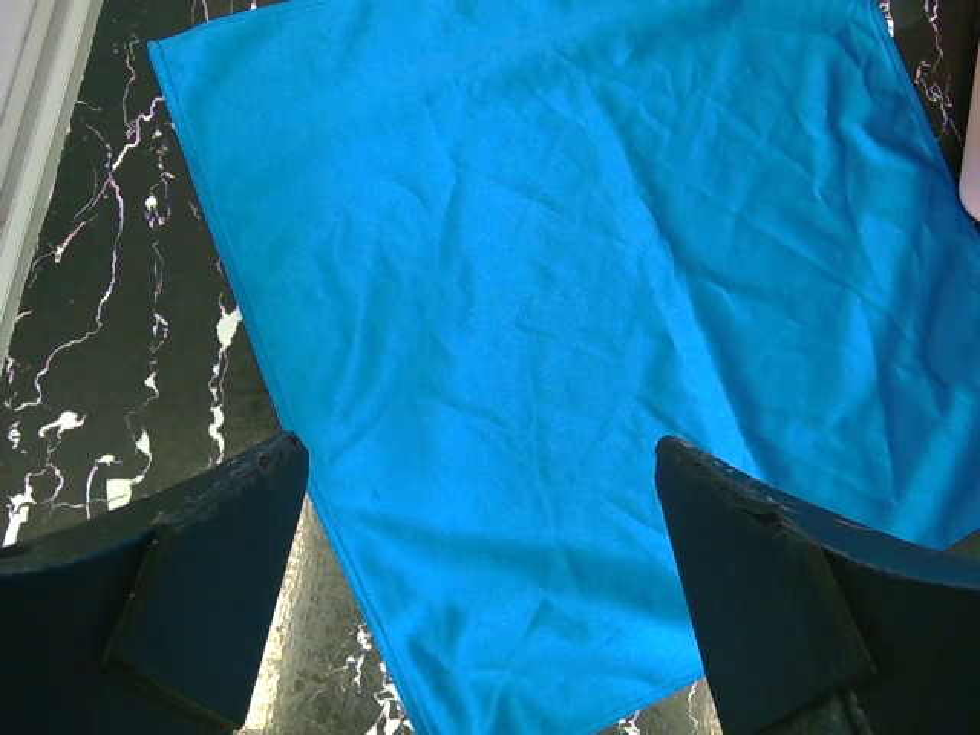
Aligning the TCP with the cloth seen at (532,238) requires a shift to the right.
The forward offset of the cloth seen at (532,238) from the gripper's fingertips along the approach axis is 22.4 cm.
